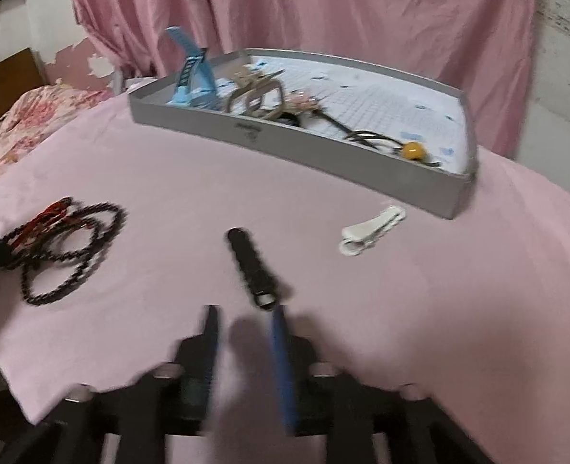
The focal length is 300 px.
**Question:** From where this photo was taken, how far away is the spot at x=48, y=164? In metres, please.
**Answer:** It's roughly 0.250 metres from the lens.

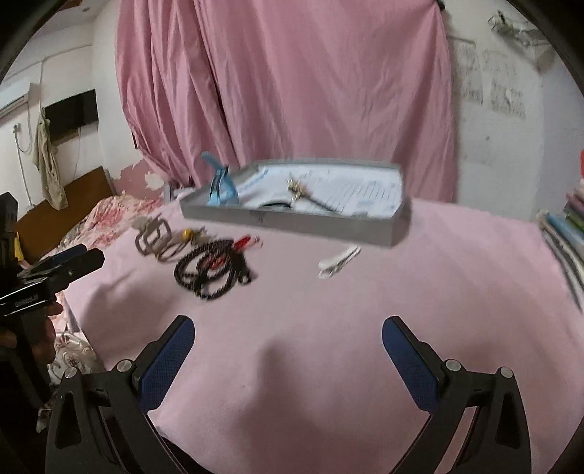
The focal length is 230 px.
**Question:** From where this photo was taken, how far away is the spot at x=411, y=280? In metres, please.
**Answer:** It's roughly 0.179 metres from the lens.

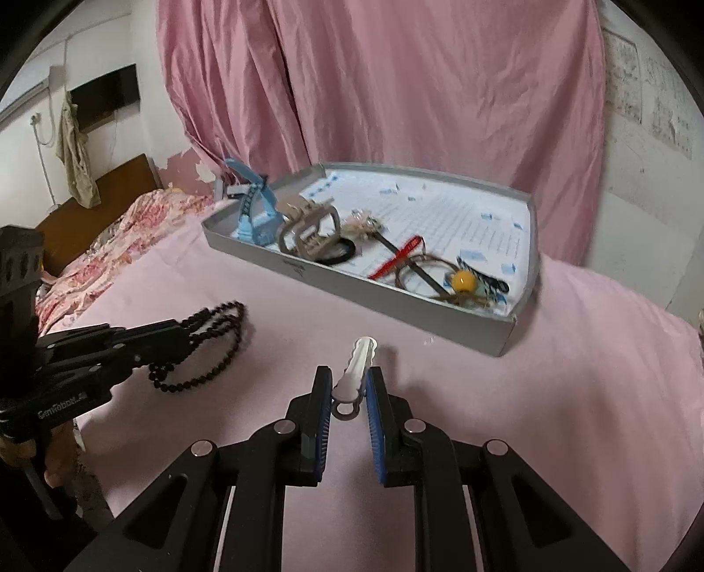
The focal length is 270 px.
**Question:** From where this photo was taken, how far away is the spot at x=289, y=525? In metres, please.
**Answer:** It's roughly 0.098 metres from the lens.

